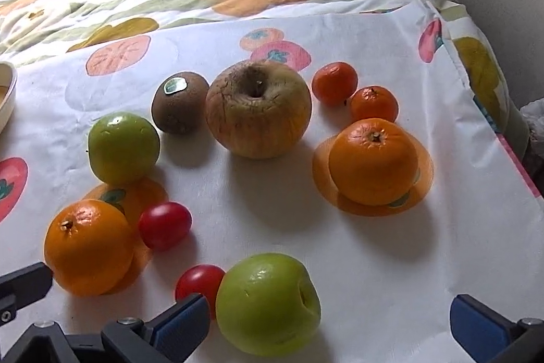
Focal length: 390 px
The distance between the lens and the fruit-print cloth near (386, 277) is 232 mm.
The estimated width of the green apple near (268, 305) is 51 mm.
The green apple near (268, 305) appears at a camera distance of 173 mm.
